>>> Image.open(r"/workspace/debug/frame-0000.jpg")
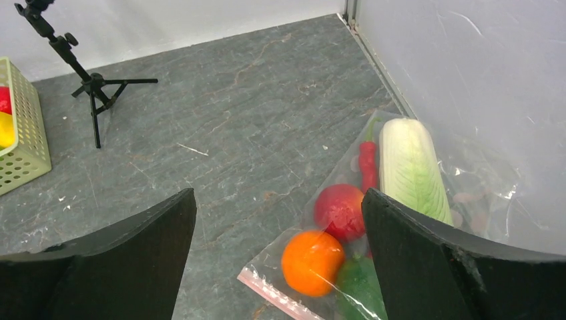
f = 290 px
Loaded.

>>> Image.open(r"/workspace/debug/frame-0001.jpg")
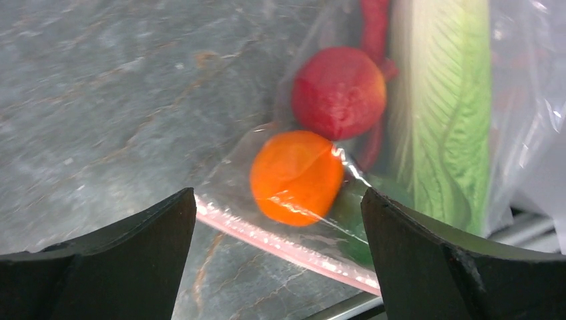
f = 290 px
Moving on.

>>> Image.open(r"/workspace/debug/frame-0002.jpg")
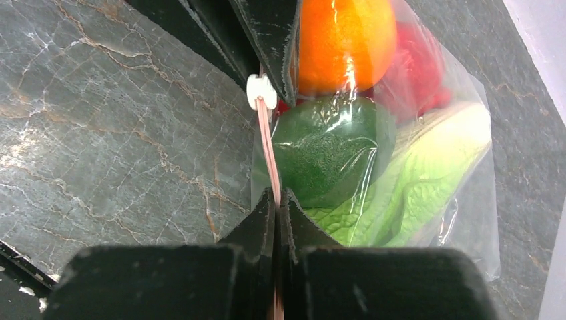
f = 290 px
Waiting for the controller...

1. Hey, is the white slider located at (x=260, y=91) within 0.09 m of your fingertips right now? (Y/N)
Y
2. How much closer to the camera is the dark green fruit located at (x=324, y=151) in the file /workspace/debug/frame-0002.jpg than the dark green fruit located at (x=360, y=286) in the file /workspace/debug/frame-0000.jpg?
0.124 m
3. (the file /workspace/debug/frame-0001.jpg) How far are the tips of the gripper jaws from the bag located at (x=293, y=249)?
Approximately 0.096 m
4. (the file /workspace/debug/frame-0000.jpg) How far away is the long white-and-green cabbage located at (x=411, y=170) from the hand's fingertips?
Approximately 0.267 m
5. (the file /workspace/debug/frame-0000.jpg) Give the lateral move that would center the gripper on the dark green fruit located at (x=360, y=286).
0.080 m to the right
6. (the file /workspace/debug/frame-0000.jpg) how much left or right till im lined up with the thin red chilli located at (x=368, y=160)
0.127 m to the right
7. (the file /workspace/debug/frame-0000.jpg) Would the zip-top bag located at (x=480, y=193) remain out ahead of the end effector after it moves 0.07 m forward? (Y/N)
Y
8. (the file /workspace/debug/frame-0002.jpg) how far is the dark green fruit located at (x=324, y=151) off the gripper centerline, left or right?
0.025 m to the right
